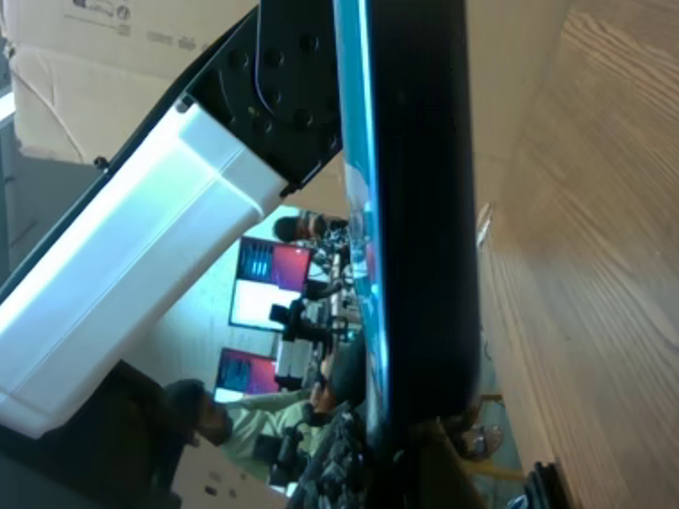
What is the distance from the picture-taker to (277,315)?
367.5 centimetres

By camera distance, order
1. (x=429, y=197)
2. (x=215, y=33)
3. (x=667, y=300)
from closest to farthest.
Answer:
1. (x=429, y=197)
2. (x=667, y=300)
3. (x=215, y=33)

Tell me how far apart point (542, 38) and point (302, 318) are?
288.2cm

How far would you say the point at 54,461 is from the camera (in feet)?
0.934

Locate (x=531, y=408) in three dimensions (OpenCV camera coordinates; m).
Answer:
(0.207, 0.165, 0.610)

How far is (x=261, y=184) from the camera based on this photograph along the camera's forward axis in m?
0.228

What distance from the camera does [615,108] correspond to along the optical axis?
21.29 inches

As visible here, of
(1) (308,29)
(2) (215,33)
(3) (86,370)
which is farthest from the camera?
(2) (215,33)

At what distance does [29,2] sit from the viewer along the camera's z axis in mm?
754

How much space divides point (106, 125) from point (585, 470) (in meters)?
0.743

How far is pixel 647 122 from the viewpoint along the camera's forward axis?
0.483 meters

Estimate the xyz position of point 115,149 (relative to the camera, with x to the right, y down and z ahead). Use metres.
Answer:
(-0.316, -0.151, 0.857)

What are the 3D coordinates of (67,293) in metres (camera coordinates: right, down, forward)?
(-0.113, 0.016, 0.256)

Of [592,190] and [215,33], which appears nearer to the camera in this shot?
[592,190]

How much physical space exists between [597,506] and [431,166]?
501mm

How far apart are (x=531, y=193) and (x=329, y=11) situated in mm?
574

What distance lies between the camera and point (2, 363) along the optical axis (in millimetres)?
269

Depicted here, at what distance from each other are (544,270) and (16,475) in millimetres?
526

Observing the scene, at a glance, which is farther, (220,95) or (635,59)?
(635,59)

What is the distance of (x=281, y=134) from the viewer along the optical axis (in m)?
0.218

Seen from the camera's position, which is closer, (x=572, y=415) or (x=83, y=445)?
(x=83, y=445)

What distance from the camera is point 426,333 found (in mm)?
66

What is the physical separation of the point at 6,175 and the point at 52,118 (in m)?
3.900
